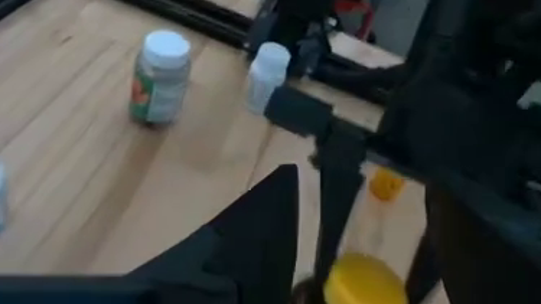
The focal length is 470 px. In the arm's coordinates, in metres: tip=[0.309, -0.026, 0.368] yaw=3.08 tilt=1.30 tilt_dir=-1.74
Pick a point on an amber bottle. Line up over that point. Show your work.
Amber bottle: pixel (364, 298)
Going straight down, the gripper lands: below the picture
Offset right in the picture ≈ 0.067 m
Offset up in the picture ≈ 0.063 m
Picture right, in the arm's axes = (cos(yaw), sin(yaw)) = (cos(3.08), sin(3.08)) = (-0.998, 0.062)
Picture up, in the arm's axes = (-sin(yaw), cos(yaw)) = (-0.062, -0.998)
Move = offset right · picture right + offset up · picture up = 0.067 · (-0.998, 0.062) + 0.063 · (-0.062, -0.998) = (-0.071, -0.059) m
Goal = tip + move = (0.309, -0.026) + (-0.071, -0.059) = (0.238, -0.085) m
Distance to move = √((-0.071)² + (-0.059)²) = 0.092 m
Lined up before the move (within 0.02 m)? 0.092 ≥ 0.02, so no
